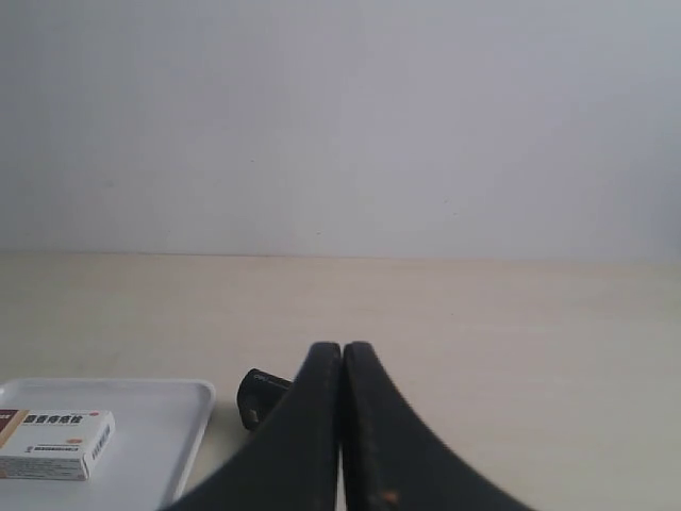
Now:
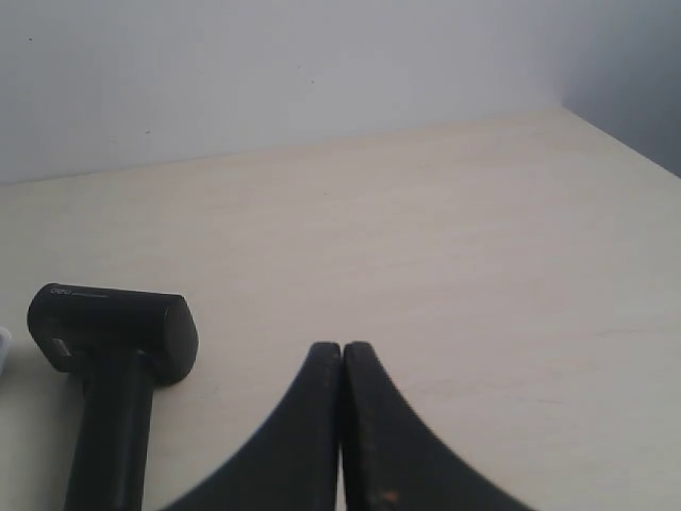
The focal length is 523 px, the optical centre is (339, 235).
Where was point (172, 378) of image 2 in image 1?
hidden
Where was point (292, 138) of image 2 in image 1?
[430, 254]
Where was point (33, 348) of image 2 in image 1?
[228, 403]
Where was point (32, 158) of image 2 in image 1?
[234, 240]
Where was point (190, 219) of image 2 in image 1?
[341, 317]
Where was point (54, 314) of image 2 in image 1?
[255, 394]
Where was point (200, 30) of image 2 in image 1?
[374, 169]
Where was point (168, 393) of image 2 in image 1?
hidden
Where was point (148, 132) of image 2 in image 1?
[319, 234]
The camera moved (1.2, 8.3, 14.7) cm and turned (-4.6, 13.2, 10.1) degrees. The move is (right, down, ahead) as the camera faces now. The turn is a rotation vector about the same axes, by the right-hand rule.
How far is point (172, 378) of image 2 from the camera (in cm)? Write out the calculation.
In image 1: hidden, so can't triangulate
Estimated depth ≈ 35.3 cm
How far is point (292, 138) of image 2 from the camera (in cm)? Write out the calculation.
In image 1: (430, 254)
Lens distortion: small
Without the rotation = (430, 254) rotated by (4.6, -13.2, -10.1) degrees = (307, 207)
Disparity in y = 207 − 138 = 69 px
Pixels from centre = 207 − 235 = -28 px
Depth = (focal length × move down − pixels from centre × move ahead) ÷ disparity = (523 × 8.3 − (-28) × 14.7) ÷ 69 = (4340.9 − (-411.6)) ÷ 69 = 4752.5 ÷ 69 = 68.9 cm
